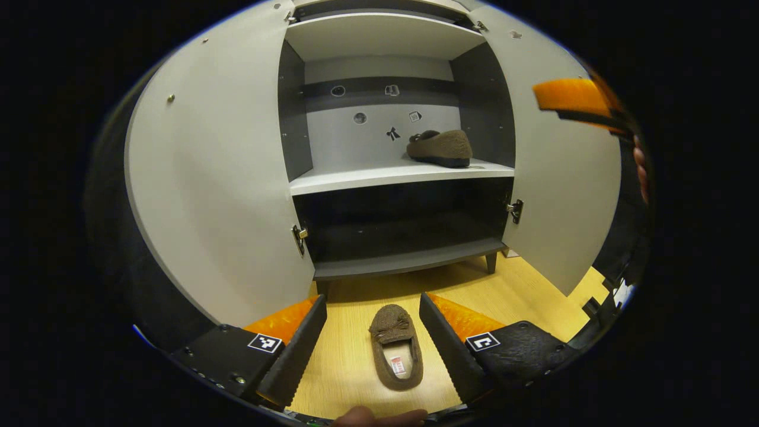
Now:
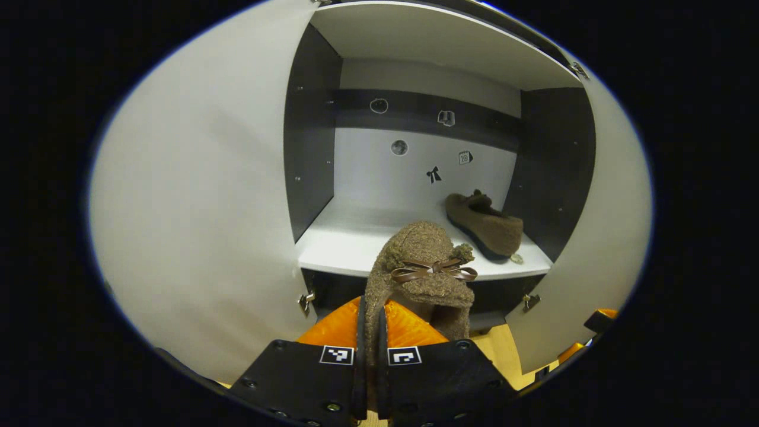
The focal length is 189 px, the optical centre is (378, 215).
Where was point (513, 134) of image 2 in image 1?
[453, 93]
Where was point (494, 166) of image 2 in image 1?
[441, 119]
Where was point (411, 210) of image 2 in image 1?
[381, 166]
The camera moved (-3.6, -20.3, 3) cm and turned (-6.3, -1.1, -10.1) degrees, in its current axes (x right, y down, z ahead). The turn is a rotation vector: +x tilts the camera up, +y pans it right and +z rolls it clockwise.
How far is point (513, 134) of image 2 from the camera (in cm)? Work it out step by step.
In image 1: (453, 93)
Lens distortion: too large to triangulate
Depth by eye ~ 38.3 cm
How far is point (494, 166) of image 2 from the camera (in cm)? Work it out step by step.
In image 1: (441, 119)
Lens distortion: too large to triangulate
Depth by eye ~ 42.9 cm
